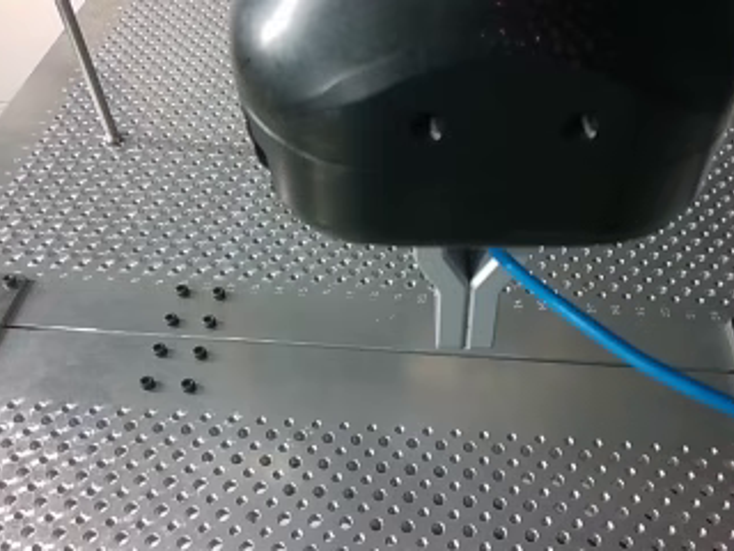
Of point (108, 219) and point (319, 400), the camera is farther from point (108, 219).
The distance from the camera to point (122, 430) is 50 centimeters.
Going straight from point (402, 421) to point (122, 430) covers 20 centimeters.
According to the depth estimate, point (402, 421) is 50 centimeters from the camera.
